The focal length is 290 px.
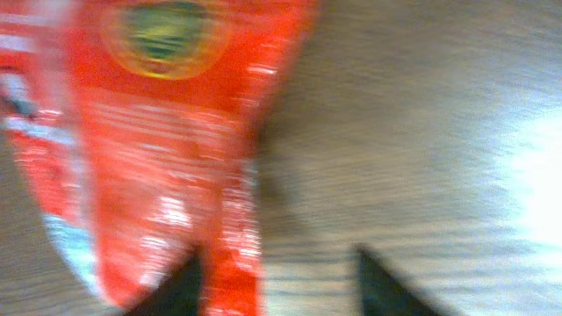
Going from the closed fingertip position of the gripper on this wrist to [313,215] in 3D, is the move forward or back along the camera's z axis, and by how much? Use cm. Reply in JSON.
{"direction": "forward", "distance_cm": 2.8}

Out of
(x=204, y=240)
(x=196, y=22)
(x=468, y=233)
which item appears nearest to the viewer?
(x=196, y=22)

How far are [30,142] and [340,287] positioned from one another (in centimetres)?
13.9

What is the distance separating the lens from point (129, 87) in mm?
76

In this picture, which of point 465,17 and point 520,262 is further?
point 520,262

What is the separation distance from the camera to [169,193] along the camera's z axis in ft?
0.276

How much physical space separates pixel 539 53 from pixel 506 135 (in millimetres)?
26

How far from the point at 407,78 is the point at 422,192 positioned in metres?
0.044

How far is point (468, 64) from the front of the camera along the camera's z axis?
90 millimetres

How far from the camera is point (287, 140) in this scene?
112mm

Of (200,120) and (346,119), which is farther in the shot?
(346,119)

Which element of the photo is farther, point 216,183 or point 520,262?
point 520,262

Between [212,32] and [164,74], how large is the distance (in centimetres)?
1.7

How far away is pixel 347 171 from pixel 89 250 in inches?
4.00

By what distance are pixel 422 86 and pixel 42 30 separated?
0.116m

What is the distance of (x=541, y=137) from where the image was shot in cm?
9.4

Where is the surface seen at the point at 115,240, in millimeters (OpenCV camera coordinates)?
(-57, 28, 96)

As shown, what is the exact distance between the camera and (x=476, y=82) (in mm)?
92

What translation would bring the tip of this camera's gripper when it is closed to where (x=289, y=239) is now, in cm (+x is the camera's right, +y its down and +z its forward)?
(0.4, 0.3, 3.6)

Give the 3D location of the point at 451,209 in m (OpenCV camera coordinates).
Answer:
(0.066, 0.020, 0.110)

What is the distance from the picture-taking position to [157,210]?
0.284 ft

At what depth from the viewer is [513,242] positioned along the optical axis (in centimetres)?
11.1

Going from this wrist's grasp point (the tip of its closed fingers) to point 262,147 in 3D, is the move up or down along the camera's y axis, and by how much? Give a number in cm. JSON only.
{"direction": "up", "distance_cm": 3.8}

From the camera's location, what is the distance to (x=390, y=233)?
0.120 meters

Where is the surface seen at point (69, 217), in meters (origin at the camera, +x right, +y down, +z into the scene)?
(-0.078, 0.022, 0.104)

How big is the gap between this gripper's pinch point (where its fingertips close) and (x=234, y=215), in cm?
2.1

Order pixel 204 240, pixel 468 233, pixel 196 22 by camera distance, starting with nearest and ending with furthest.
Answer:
pixel 196 22 < pixel 204 240 < pixel 468 233
